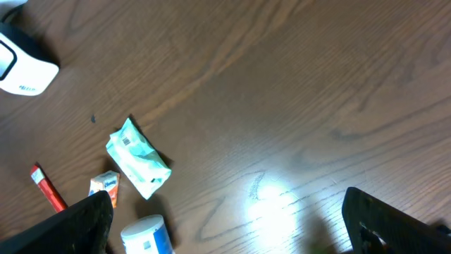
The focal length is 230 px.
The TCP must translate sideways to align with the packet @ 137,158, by 15.7 centimetres to the left.
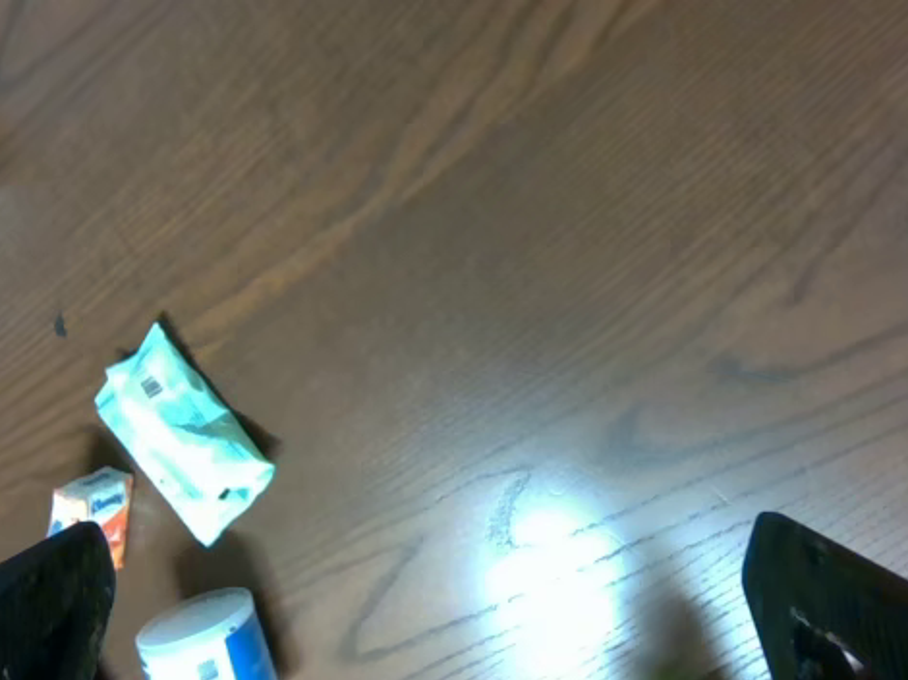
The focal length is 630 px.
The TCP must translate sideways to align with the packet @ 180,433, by 15.7 centimetres to the left.
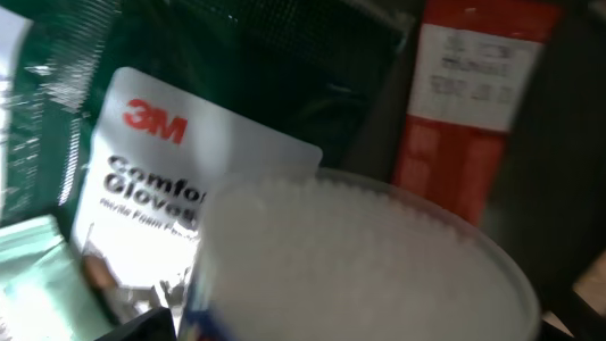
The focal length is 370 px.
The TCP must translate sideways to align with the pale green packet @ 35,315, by 8.9 centimetres to the left.
